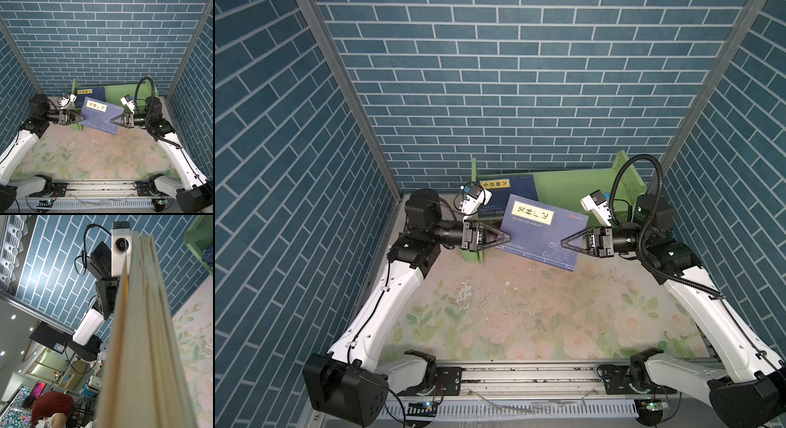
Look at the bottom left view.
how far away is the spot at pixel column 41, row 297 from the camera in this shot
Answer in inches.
31.1 in
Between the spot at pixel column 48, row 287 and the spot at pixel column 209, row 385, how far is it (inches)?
34.0 in
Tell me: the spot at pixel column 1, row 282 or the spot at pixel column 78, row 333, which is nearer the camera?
The spot at pixel column 78, row 333
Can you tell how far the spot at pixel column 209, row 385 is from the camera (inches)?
13.1 in
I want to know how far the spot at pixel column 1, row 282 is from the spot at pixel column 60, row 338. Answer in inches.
16.4 in
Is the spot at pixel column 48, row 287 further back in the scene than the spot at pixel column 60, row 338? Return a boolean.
False
